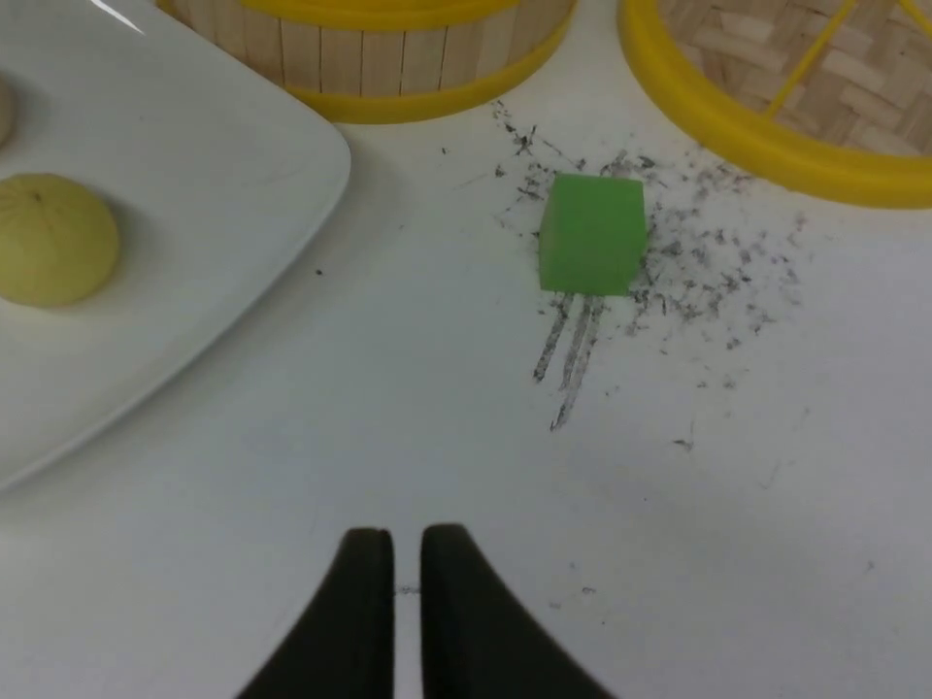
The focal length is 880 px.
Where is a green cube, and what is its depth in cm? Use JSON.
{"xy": [593, 229], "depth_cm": 34.1}
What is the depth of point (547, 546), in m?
0.309
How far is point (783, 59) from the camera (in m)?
0.404
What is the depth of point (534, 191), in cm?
39.5
